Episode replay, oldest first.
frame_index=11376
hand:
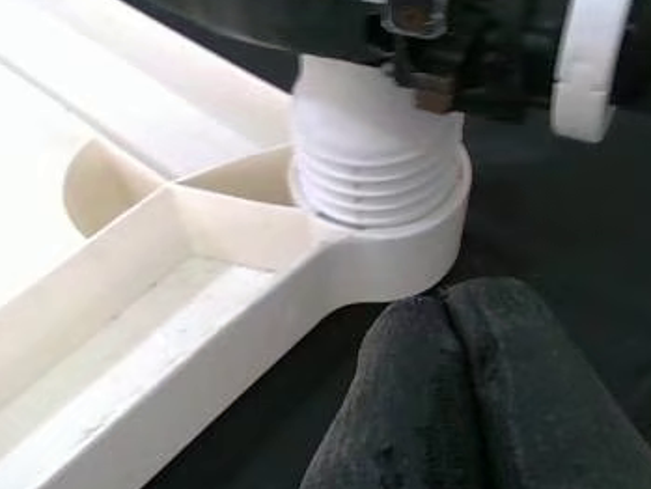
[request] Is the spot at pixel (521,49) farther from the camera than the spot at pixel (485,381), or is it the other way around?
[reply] I'd go with the spot at pixel (521,49).
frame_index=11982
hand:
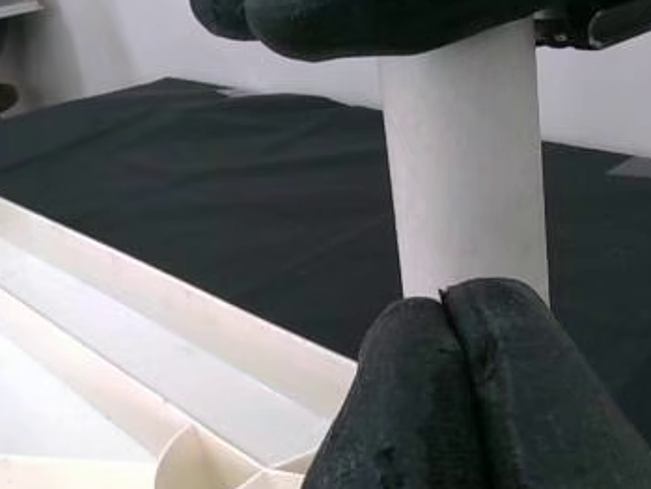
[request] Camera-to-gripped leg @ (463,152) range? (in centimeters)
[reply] The depth is 16.0 centimeters.
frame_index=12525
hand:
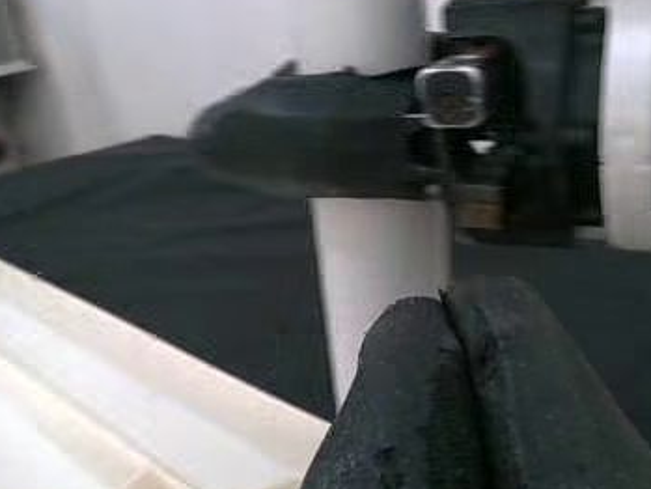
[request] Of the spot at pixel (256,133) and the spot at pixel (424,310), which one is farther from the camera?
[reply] The spot at pixel (256,133) is the farther one.
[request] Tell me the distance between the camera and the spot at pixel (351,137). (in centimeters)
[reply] 16.3 centimeters, roughly.
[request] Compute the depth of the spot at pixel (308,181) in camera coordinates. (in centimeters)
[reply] I'd say 17.0 centimeters.
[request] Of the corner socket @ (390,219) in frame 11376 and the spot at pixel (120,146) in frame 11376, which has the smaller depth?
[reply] That's the corner socket @ (390,219) in frame 11376.
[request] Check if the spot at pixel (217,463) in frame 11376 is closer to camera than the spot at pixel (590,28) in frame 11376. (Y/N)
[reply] N
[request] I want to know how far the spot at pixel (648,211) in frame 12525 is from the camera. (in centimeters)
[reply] It's about 14.9 centimeters away.
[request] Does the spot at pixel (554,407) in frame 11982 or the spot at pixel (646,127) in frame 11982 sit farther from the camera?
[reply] The spot at pixel (646,127) in frame 11982 is the farther one.
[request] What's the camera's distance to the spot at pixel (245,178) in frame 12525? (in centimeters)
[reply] I'd estimate 17.4 centimeters.
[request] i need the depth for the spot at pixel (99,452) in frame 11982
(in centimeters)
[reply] Maybe 27.6 centimeters.
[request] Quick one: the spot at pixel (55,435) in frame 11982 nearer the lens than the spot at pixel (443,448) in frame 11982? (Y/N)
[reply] N
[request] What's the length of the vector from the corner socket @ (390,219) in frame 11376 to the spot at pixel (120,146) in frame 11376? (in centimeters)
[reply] I get 10.1 centimeters.
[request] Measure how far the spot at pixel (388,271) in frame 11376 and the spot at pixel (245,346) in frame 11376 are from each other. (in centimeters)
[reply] The distance is about 4.5 centimeters.
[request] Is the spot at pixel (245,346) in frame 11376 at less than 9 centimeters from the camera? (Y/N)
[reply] N
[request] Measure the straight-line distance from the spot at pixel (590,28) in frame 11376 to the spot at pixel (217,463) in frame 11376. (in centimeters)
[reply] I'd say 13.3 centimeters.
